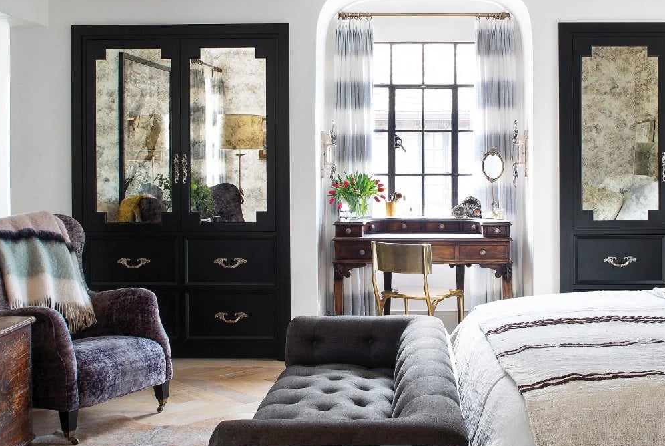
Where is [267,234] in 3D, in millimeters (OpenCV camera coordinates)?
(-416, 78, 6135)

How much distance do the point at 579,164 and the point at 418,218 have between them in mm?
1437

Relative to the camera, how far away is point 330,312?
22.1ft

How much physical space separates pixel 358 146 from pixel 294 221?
1374 mm

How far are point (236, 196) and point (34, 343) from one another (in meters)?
2.12

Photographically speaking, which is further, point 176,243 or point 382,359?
point 176,243

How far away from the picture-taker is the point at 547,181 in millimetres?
5917

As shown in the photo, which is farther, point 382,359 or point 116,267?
point 116,267

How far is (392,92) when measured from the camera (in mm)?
7715

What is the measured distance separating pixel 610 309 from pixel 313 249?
9.81 ft

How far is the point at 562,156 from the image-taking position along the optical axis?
19.3 ft

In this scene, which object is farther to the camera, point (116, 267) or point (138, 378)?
point (116, 267)

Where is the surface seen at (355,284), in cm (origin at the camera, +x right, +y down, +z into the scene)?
(18, 48, 719)

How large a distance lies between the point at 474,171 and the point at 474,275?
82cm

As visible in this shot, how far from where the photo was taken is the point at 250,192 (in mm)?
6158

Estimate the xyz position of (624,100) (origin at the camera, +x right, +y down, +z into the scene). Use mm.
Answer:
(1877, -791, 5849)

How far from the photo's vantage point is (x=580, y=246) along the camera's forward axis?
589 centimetres

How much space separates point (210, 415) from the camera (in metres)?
4.74

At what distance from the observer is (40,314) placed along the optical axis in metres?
4.27

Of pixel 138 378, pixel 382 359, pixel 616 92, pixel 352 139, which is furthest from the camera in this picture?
pixel 352 139

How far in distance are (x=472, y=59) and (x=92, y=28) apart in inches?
120

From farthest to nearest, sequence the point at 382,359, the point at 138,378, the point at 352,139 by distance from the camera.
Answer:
the point at 352,139 > the point at 138,378 > the point at 382,359

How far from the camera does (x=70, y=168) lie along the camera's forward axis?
6.25 m
